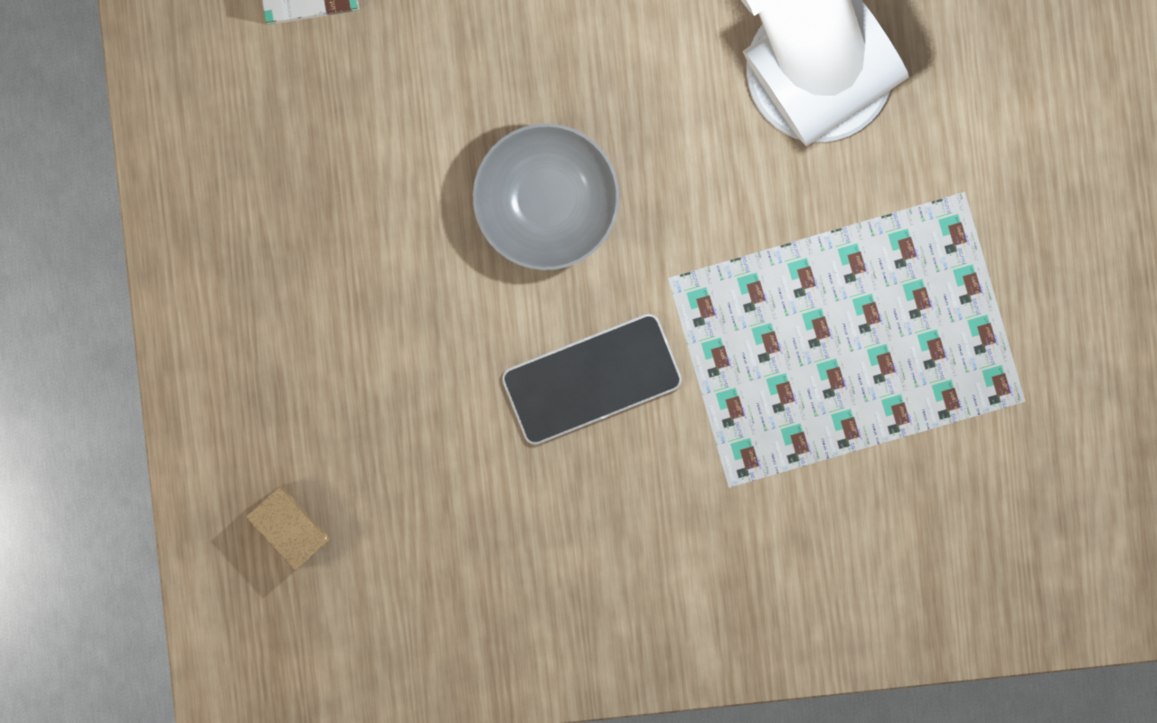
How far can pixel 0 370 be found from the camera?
5.434 m

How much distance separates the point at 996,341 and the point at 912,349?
81 millimetres

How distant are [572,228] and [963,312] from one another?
38.4cm

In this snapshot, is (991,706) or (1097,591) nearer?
(1097,591)

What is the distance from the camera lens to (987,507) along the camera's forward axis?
4.503m

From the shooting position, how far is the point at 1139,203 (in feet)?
14.754

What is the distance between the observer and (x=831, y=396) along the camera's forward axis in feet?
14.767

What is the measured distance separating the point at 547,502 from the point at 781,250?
0.331 meters

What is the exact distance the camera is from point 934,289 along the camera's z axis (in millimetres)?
4499

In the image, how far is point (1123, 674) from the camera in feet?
17.848

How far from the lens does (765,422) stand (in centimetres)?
450.2

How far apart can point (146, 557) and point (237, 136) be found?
1.055 m

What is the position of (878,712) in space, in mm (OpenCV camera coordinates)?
(348, 408, 5441)

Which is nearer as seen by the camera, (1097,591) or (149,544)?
(1097,591)

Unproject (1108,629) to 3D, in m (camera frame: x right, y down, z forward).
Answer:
(0.510, 0.258, 4.506)

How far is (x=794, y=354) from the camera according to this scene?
4500 mm
